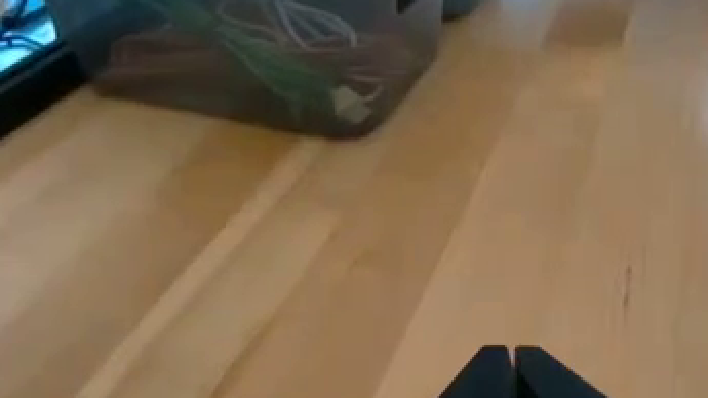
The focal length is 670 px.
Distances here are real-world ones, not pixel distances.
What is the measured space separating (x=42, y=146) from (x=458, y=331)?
23.8 cm

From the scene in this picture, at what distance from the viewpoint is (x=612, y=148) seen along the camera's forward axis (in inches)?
12.42

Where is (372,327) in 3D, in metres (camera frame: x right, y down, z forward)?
(0.007, 0.046, 0.237)

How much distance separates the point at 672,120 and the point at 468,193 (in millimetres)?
126

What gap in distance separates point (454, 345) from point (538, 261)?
5.5 cm

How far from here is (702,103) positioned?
1.123 feet

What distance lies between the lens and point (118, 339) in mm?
245

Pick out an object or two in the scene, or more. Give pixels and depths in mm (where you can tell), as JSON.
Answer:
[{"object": "translucent smoky plastic bin", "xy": [204, 52], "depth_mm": 346}, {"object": "dark see-through plastic bin", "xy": [409, 7]}]

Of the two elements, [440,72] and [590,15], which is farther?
[590,15]

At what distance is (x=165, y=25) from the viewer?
348 millimetres

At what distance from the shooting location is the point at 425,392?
0.21 metres

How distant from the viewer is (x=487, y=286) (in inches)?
9.75

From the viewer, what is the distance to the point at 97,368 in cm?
23.4

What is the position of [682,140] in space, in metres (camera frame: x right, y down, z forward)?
(0.163, -0.030, 0.316)

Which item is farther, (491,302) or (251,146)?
(251,146)

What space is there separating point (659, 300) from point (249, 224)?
0.557 ft

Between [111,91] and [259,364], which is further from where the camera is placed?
[111,91]

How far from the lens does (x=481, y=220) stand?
28.0 cm
